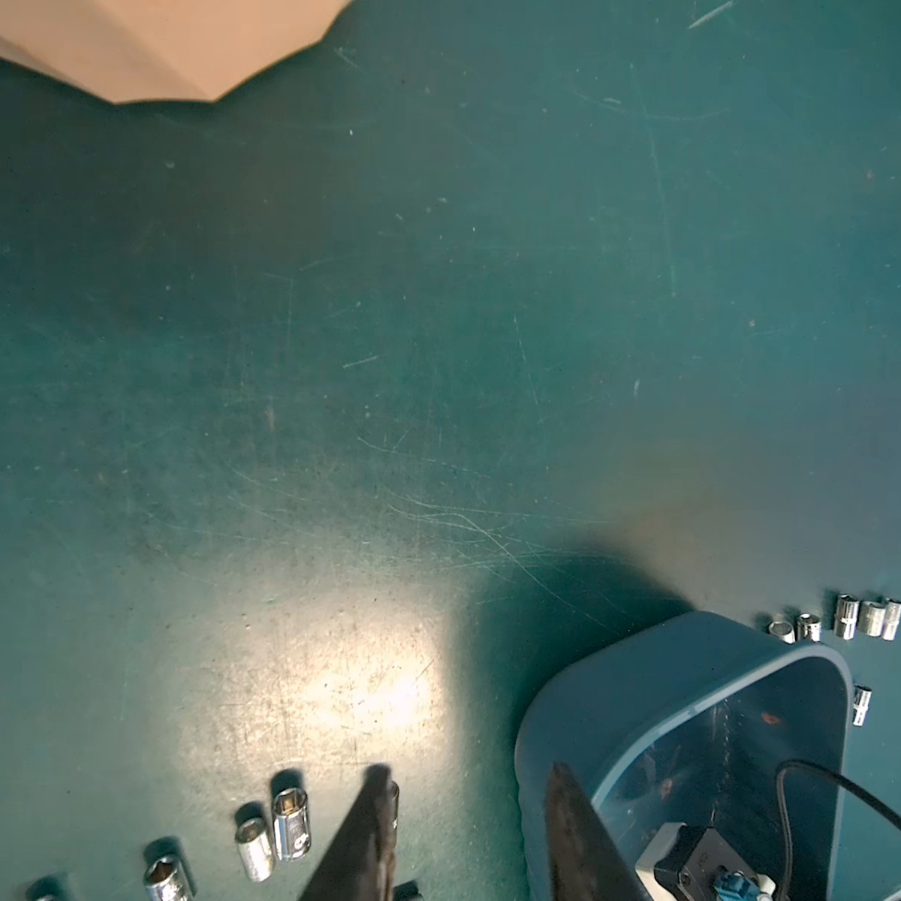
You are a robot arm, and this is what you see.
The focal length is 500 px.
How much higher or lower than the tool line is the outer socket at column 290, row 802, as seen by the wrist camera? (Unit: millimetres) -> down 114
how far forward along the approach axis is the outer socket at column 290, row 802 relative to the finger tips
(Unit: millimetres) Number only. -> 60
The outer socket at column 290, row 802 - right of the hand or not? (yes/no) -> no
